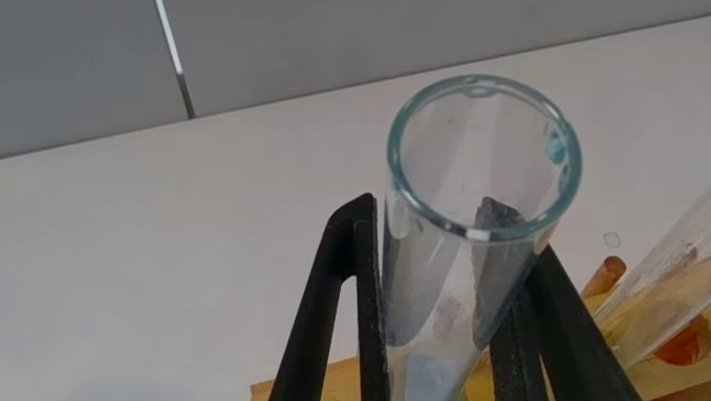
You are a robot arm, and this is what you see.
[INFO] farthest of the spot at (603,99) and the spot at (110,81): the spot at (603,99)
[INFO] camera-to-spot at (19,353) distance: 29 centimeters
[INFO] the spot at (641,312) or the spot at (320,95) farther away: the spot at (320,95)
[INFO] the spot at (612,87) distance from lens: 39 centimeters
[INFO] the spot at (642,33) distance to camera: 41 centimeters
[INFO] distance between the spot at (603,99) and the spot at (641,312): 25 centimeters
